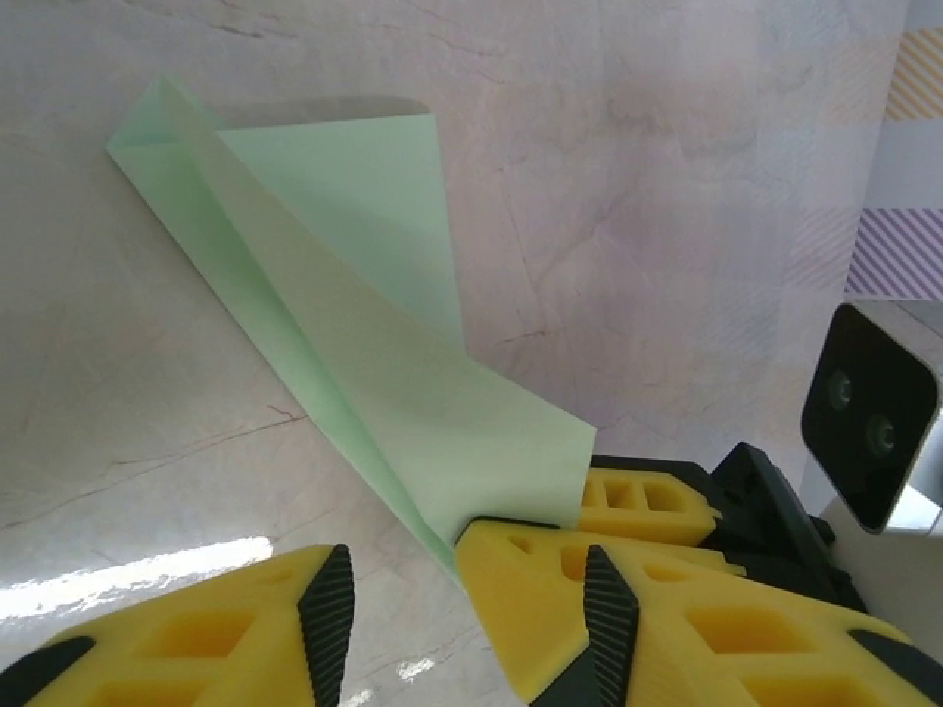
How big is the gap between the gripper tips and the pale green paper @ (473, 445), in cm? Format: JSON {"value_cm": 4.5}
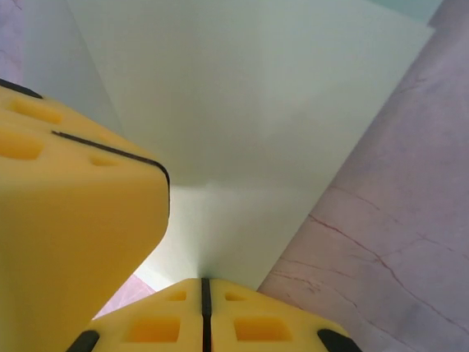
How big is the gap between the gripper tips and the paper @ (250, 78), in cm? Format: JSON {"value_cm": 6.2}
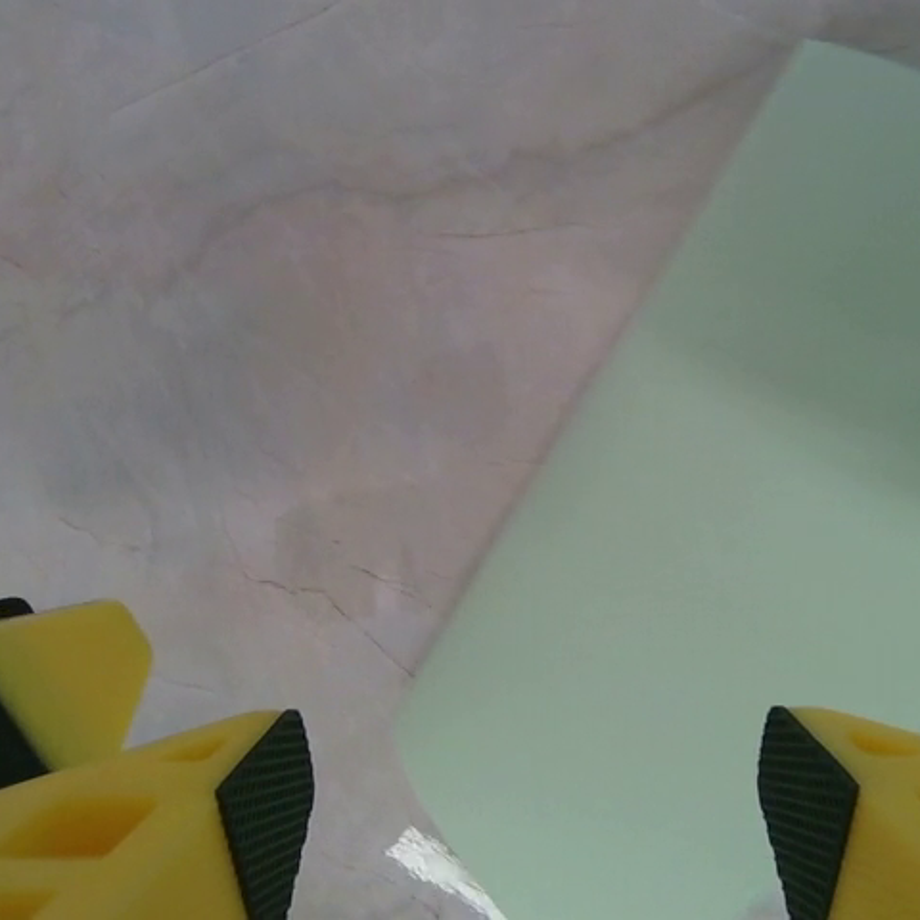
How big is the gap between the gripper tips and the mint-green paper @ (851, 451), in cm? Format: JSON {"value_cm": 9.7}
